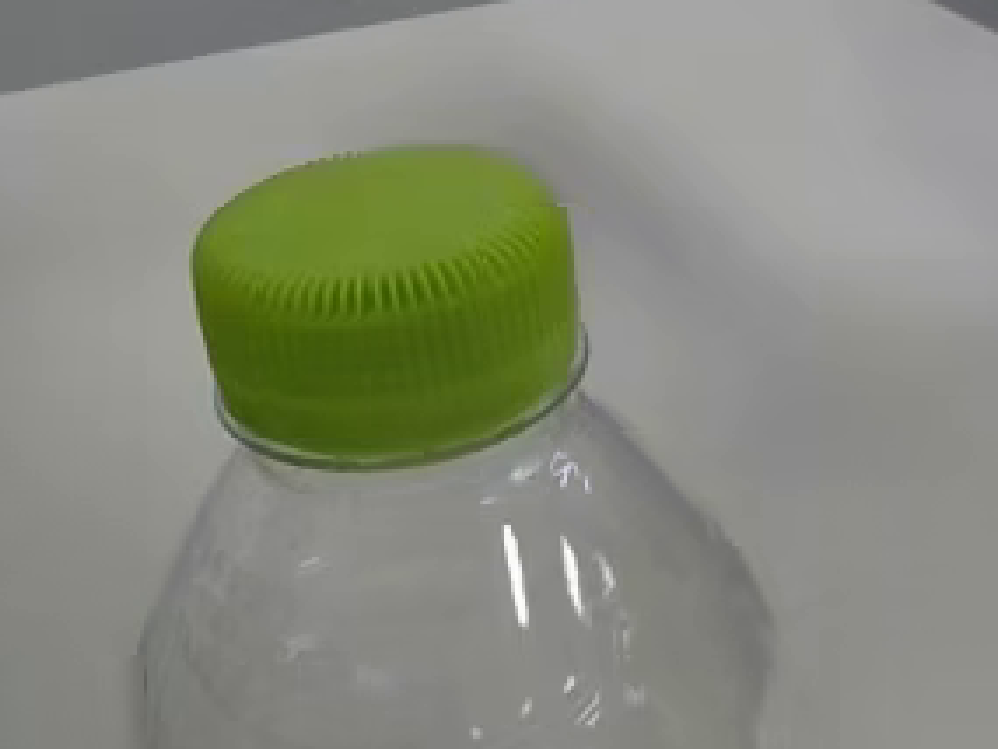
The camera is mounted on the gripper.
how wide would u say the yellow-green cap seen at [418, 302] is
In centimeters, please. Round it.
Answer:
Around 3 centimeters across.
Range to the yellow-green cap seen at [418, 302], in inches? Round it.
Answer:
The yellow-green cap seen at [418, 302] sits about 4 inches away.
